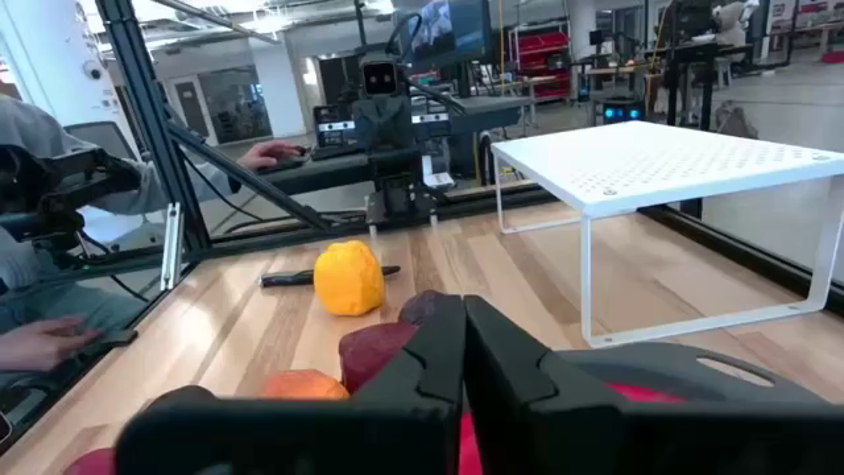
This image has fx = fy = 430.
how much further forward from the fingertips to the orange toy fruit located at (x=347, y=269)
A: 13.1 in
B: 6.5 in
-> A
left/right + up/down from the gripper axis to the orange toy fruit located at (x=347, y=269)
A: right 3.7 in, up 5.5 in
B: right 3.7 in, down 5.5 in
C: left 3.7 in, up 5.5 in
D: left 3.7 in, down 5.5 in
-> D
